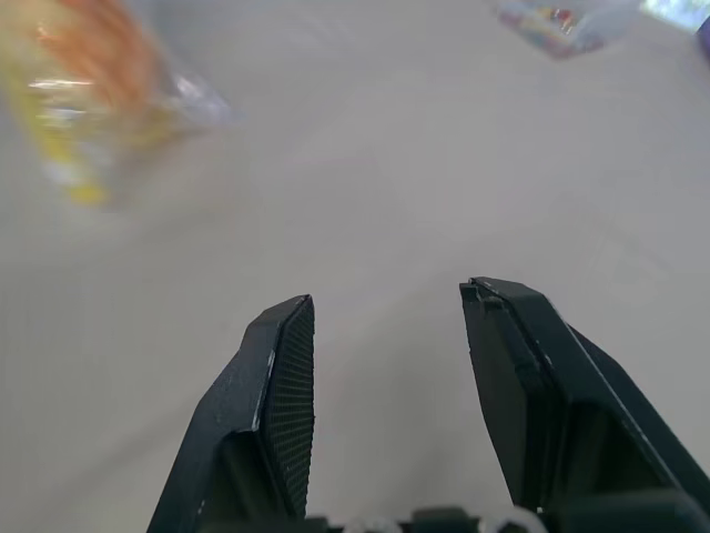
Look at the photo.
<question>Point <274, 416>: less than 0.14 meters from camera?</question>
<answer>yes</answer>
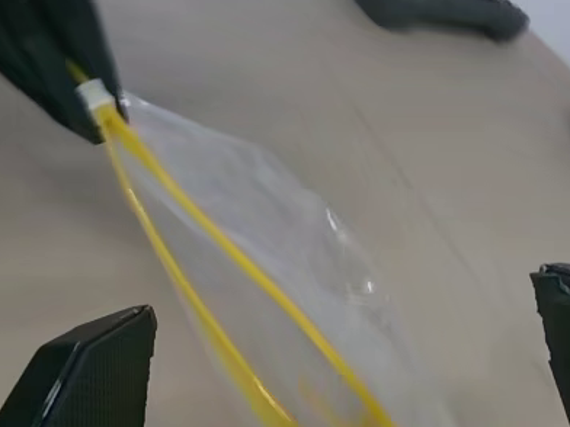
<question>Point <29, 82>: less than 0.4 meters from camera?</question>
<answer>yes</answer>
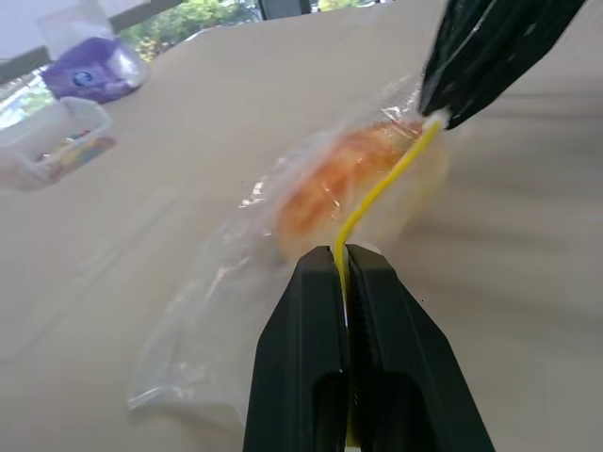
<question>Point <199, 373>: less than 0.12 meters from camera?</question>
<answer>no</answer>
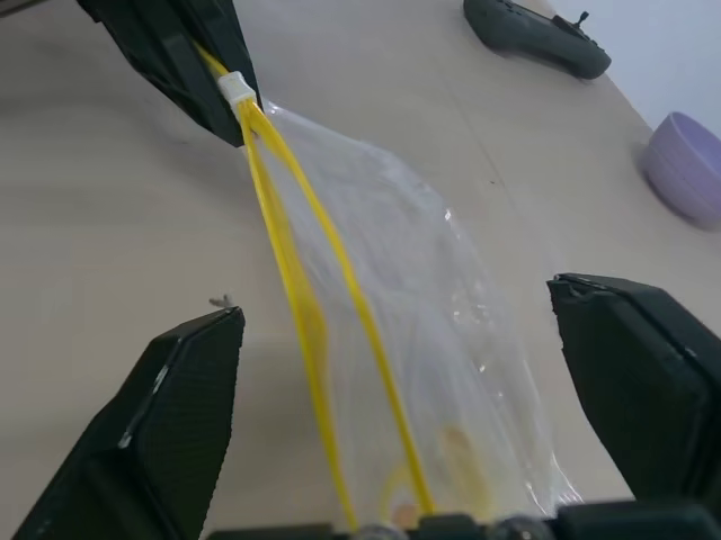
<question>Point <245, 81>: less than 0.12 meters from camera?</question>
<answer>no</answer>
